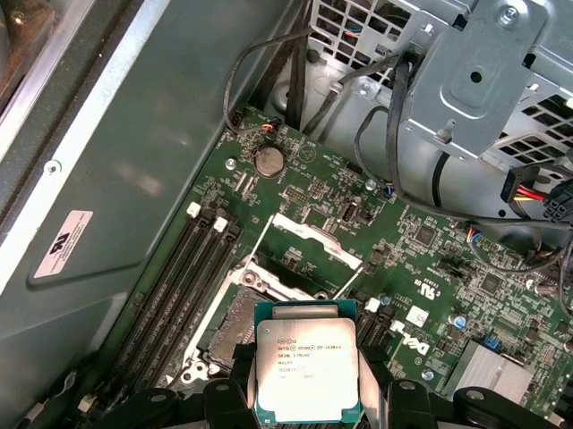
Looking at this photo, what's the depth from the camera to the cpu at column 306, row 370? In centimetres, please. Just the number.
14.4
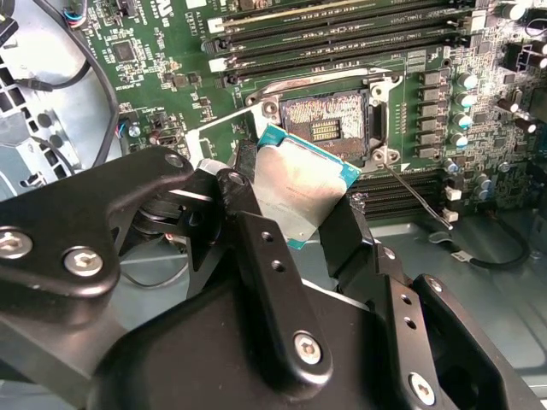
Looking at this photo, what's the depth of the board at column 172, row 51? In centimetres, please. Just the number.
21.2
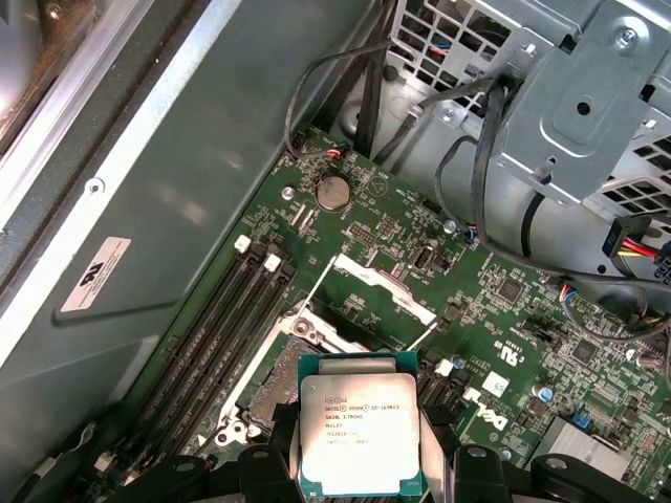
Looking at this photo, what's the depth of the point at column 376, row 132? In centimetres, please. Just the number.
27.2
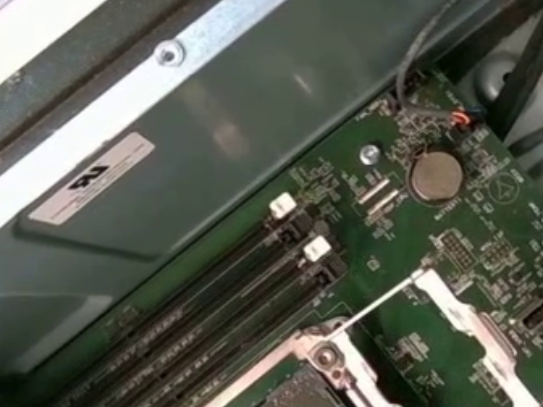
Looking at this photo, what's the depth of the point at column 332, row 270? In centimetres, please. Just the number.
23.4
